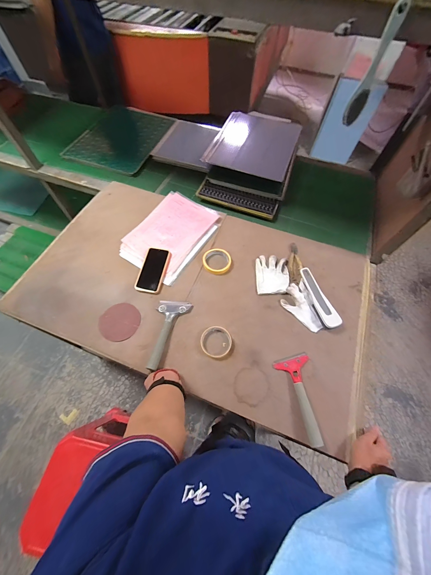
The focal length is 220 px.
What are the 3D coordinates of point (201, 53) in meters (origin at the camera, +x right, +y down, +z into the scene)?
(-0.107, -1.760, 1.680)

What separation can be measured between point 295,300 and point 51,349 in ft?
4.81

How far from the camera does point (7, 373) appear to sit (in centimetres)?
131.2

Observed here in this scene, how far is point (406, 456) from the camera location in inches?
46.06

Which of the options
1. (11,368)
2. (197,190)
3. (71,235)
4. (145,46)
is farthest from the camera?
(145,46)

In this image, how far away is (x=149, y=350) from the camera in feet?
2.08

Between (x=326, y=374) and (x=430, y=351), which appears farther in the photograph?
(x=430, y=351)

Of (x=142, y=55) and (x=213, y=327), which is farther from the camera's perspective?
(x=142, y=55)

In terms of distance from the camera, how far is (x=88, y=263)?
2.516 ft

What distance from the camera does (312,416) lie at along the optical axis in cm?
54.2

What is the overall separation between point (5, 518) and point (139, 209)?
1589 mm

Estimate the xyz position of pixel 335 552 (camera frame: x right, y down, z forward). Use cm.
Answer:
(3.9, 8.5, 7.2)

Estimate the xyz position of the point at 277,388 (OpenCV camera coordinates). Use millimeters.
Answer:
(167, 271, 596)

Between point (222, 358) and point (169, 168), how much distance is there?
0.94 metres

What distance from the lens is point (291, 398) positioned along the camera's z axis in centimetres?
58.4

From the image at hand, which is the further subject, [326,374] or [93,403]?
[93,403]

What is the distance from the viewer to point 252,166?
99.8 cm

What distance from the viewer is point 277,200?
3.122 feet

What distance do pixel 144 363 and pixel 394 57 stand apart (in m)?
2.63

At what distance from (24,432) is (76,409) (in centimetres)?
27.2

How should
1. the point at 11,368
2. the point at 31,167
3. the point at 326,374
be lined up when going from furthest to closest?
the point at 11,368
the point at 31,167
the point at 326,374

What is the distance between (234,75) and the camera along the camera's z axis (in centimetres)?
175.5

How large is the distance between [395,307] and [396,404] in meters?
0.64
